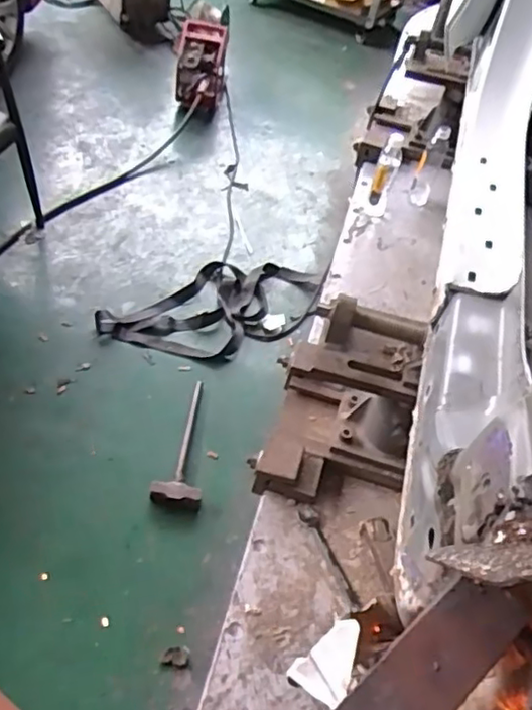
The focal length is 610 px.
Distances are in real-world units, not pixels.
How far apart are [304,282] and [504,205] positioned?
1.48 metres

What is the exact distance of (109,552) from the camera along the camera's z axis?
1495 mm

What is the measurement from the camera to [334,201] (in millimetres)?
2760

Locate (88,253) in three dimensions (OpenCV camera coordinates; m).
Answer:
(-0.701, -0.394, 2.392)

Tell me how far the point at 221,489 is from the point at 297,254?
3.970 feet

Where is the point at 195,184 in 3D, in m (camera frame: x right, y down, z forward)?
(-0.326, -0.770, 2.852)

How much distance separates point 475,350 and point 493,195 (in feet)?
1.16

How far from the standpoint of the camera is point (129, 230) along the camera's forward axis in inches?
99.09

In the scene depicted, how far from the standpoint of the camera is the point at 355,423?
114.4cm

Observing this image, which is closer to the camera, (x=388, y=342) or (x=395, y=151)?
(x=388, y=342)

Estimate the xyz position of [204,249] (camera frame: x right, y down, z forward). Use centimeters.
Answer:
(-25.0, -41.1, 245.2)

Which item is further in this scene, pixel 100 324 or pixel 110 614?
pixel 100 324

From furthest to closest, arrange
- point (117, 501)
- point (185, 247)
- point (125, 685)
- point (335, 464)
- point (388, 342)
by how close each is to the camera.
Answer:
point (185, 247) > point (117, 501) > point (125, 685) > point (335, 464) > point (388, 342)

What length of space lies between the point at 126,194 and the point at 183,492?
5.251ft

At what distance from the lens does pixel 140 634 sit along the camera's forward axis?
4.489 feet

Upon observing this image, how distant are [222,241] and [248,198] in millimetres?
393

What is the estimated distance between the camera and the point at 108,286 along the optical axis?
2.25 meters

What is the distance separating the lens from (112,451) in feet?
5.68

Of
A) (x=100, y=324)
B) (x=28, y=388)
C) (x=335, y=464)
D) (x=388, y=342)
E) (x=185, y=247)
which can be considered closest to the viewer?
(x=388, y=342)

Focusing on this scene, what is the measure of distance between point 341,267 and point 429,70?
0.74 meters

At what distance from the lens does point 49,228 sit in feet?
8.08

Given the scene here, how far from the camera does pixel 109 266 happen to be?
7.677 ft

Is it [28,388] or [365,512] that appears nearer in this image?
[365,512]
